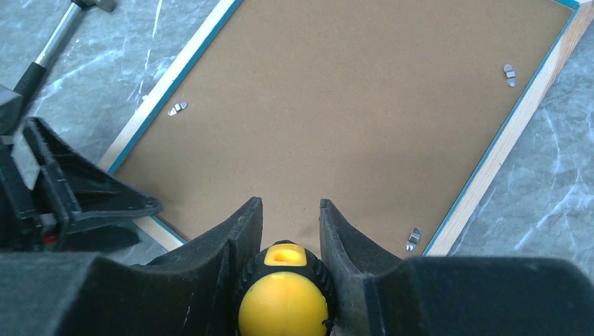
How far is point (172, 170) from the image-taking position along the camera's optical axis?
319 millimetres

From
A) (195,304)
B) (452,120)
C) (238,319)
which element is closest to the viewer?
(195,304)

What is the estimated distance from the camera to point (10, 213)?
209 millimetres

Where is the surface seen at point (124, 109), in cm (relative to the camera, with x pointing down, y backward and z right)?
(-6.6, -35.0, -20.7)

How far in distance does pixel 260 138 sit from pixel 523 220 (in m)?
0.261

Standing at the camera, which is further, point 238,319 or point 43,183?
point 43,183

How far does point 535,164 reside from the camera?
286 mm

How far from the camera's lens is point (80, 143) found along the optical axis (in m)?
0.349

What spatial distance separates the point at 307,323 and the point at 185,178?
268mm

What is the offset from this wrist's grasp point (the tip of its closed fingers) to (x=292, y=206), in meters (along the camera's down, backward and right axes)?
(0.020, -0.147, -0.004)

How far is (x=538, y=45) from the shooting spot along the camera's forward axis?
30.0cm

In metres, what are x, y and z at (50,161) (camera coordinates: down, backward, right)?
(-0.004, -0.225, -0.189)

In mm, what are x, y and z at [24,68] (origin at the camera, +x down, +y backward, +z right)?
(-124, -378, -350)

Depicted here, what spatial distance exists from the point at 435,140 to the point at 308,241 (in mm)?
156

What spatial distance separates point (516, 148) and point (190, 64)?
34.9cm

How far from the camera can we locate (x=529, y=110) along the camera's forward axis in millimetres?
284

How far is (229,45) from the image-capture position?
336 millimetres

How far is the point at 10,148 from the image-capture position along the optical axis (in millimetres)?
228

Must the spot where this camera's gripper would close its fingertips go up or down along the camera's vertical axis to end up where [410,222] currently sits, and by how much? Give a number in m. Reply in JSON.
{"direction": "down", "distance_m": 0.034}

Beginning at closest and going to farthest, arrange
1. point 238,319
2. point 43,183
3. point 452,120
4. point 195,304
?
point 195,304
point 238,319
point 43,183
point 452,120

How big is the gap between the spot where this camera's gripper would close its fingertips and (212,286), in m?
0.087

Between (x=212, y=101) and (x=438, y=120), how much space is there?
23.3 cm

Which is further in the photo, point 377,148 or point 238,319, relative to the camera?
point 377,148

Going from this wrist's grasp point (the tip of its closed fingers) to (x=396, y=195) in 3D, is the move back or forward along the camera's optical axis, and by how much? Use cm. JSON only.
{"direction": "forward", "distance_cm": 13.7}

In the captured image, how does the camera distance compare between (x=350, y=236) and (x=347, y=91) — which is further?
(x=347, y=91)

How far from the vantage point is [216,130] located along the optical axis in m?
0.320

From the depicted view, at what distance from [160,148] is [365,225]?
22.8 centimetres
